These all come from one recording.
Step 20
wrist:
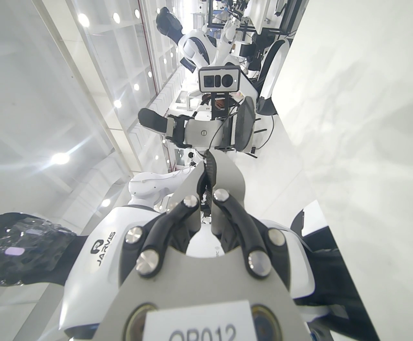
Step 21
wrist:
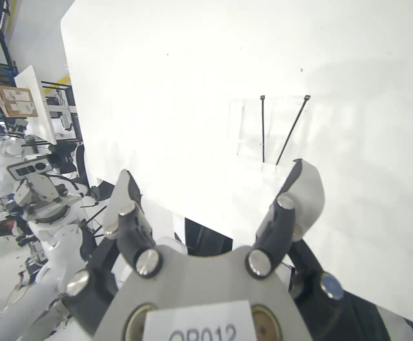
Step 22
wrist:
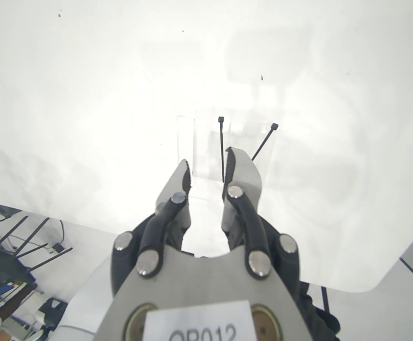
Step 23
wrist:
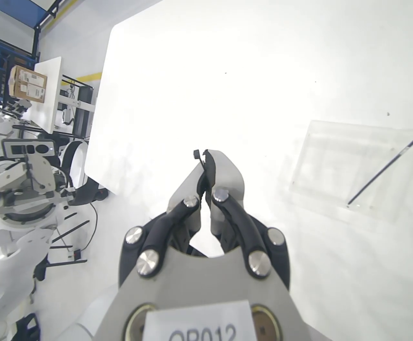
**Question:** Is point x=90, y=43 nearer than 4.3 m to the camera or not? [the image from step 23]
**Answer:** Yes.

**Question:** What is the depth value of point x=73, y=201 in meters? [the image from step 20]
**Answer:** It's roughly 3.63 m from the lens.

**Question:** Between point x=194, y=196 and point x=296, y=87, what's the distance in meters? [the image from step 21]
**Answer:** 0.27 m or so.

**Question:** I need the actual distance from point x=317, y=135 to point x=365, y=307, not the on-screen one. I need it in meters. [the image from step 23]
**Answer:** Around 0.22 m, point to point.

